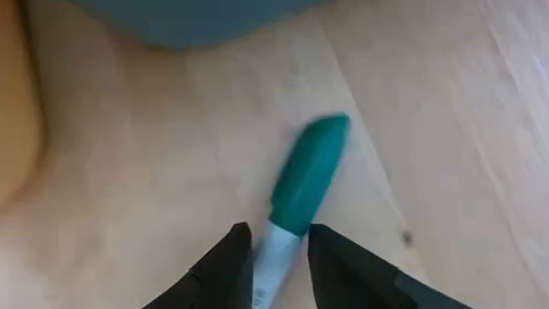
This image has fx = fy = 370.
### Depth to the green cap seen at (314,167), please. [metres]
It's about 0.111 m away.

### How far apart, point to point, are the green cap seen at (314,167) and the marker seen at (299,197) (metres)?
Approximately 0.010 m.

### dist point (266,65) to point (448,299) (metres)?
0.088 m

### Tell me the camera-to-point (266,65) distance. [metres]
Somewhere near 0.126 m.

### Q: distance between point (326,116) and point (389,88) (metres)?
I'd say 0.022 m.

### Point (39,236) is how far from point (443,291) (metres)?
About 0.134 m apart.

